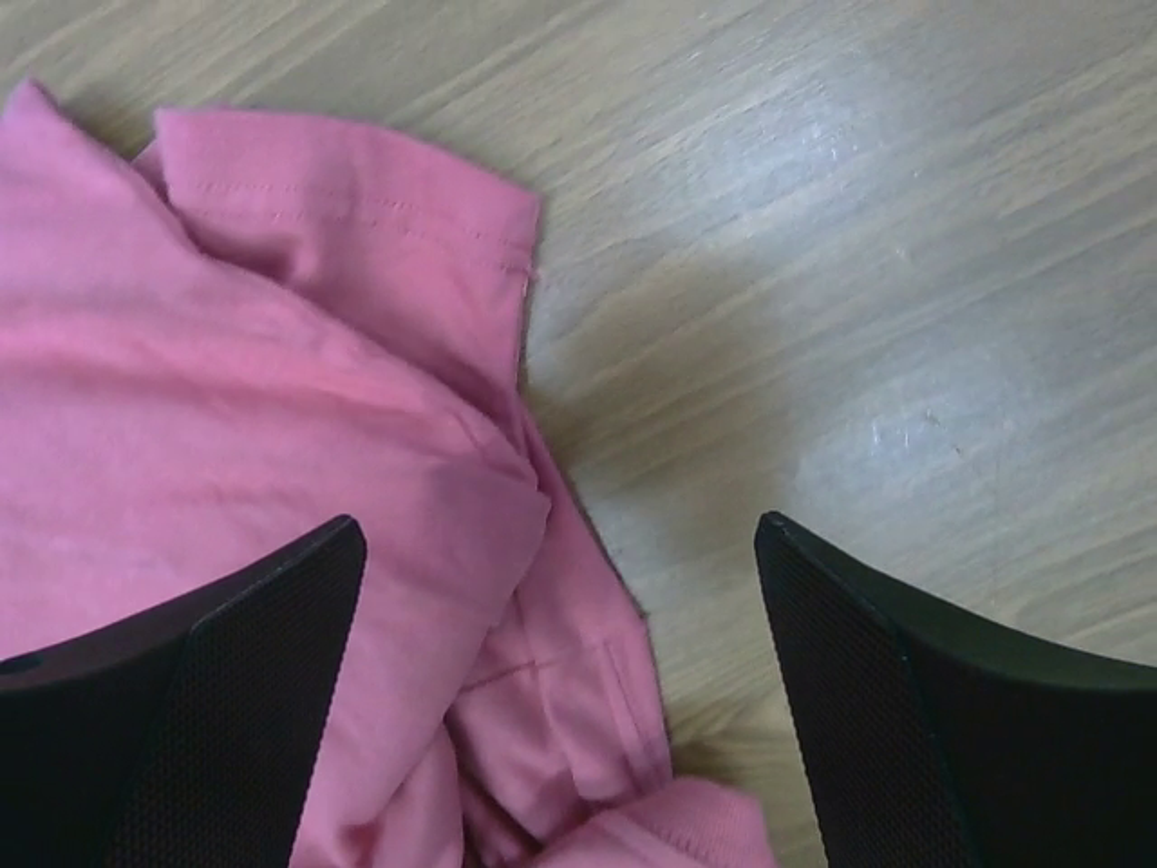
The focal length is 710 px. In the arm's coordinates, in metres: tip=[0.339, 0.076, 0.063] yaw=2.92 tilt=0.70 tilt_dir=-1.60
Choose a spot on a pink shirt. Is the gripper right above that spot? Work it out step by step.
Pink shirt: pixel (263, 317)
Going straight down, the gripper lands at: (589, 475)
Error right in the picture ≈ -0.080 m
Error up in the picture ≈ 0.043 m
Picture right, in the arm's axes = (cos(yaw), sin(yaw)) = (cos(2.92), sin(2.92)) = (-0.976, 0.220)
Picture up, in the arm's axes = (-sin(yaw), cos(yaw)) = (-0.220, -0.976)
Move = error right × picture right + error up × picture up = -0.080 × (-0.976, 0.220) + 0.043 × (-0.220, -0.976) = (0.069, -0.060) m
New position = tip + move = (0.339, 0.076) + (0.069, -0.060) = (0.408, 0.016) m
Distance to move = √(0.069² + (-0.060)²) = 0.091 m
Lined up (within 0.02 m)? 0.091 ≥ 0.02, so no
